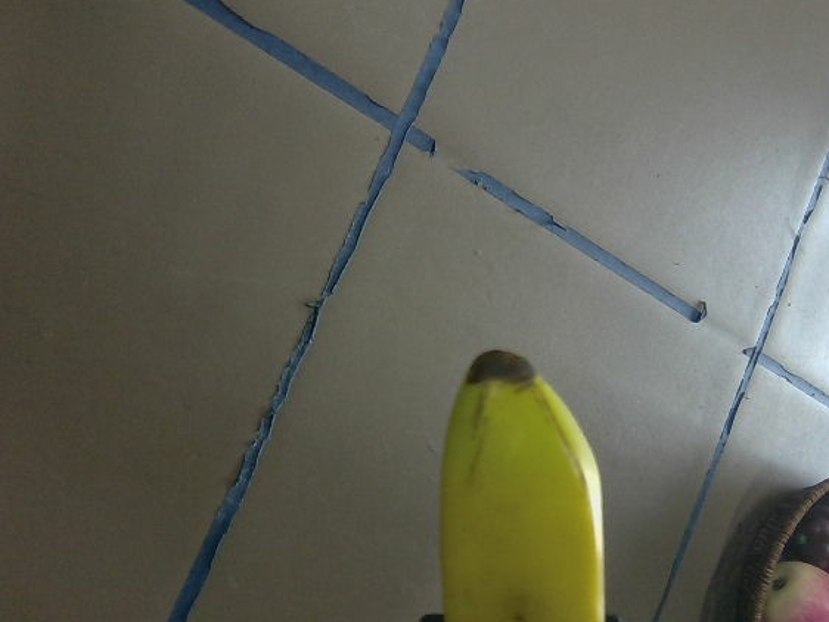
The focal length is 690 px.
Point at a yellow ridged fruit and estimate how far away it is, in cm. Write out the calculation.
Pixel: (519, 513)
Edge pixels: (441, 494), (599, 494)
Size in the image = 599 - 441 = 158 px
Actual size: about 3.2 cm
Distance from the camera = focal length * actual size / size in the image = 690 * 3.2 / 158 = 14.0 cm
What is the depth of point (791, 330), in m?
0.633
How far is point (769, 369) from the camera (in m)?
0.622
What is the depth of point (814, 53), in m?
0.594
